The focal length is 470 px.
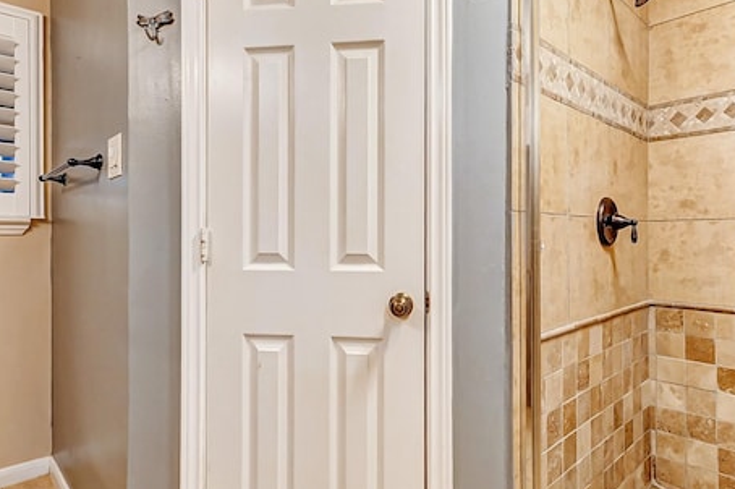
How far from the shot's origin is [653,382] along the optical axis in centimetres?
172

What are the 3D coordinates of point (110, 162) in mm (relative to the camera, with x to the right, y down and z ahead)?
(-754, -243, 1401)

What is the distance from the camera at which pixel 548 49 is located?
1208mm

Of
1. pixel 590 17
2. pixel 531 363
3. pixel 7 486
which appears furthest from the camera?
pixel 7 486

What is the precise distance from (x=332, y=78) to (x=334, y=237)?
0.41 meters

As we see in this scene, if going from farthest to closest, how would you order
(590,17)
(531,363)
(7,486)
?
(7,486) → (590,17) → (531,363)

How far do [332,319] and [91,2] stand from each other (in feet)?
4.55

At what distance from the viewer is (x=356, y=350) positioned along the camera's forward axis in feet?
3.96

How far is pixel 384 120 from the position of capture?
3.87 ft

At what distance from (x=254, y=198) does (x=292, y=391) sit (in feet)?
1.71

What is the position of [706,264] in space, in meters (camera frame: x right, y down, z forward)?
(1.20, 0.07, 1.60)

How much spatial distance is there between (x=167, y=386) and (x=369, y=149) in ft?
2.82

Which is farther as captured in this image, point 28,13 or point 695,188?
point 28,13

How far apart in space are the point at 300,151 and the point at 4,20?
5.86ft

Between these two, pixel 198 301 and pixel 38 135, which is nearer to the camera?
pixel 198 301

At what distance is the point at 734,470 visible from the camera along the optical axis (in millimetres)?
1572

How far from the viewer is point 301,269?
1229mm

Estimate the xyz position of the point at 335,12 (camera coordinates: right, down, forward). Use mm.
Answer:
(-80, -599, 1190)

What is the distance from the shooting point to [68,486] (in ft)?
6.25

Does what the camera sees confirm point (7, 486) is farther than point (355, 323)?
Yes

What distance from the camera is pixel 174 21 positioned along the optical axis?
1290 millimetres

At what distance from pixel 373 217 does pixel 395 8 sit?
528 millimetres

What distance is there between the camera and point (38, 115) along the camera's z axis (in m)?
2.15
